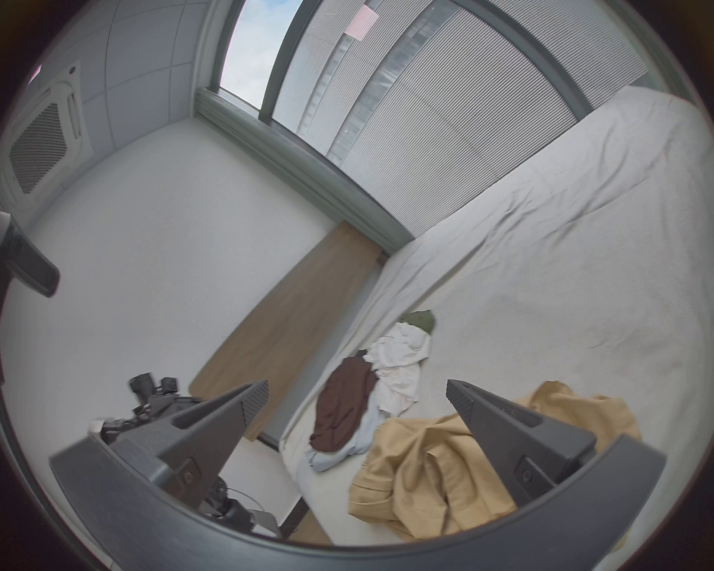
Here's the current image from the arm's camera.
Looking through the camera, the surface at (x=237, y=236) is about 1.1 m away.
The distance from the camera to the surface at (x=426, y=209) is 1.2 m.
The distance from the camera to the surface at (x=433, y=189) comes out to 1.1 m.
